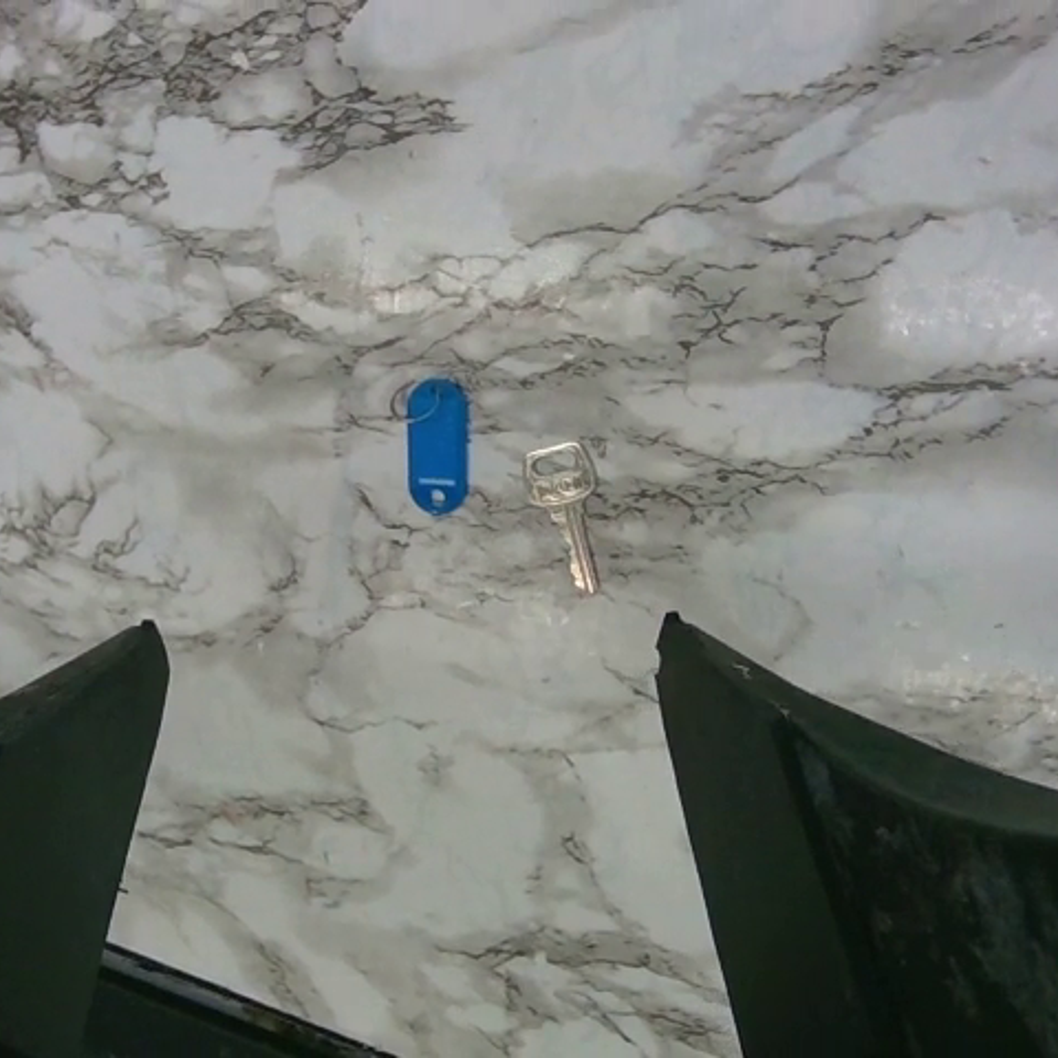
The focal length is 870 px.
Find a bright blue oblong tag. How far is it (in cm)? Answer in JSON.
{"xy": [435, 408], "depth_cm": 31.1}
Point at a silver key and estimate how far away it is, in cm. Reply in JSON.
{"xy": [558, 472], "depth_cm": 30.2}
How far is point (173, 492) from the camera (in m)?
0.362
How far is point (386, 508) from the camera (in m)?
0.328
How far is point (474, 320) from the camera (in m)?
0.303
